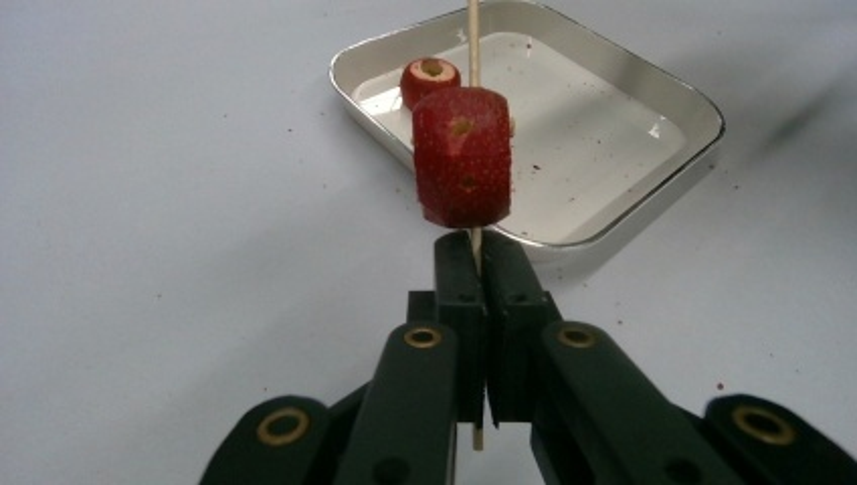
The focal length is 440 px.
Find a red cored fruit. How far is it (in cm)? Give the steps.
Position in the image: (461, 148)
Edges: (461, 87), (461, 227)
Apparent size = 227 - 87 = 140 px
Physical size: about 2.5 cm
Depth = focal length * physical size / apparent size = 440 * 2.5 / 140 = 7.9 cm
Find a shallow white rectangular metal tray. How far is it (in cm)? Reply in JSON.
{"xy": [617, 126], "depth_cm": 22.3}
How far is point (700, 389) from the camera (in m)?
0.143
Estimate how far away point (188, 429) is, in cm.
12.2
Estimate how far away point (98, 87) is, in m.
0.208
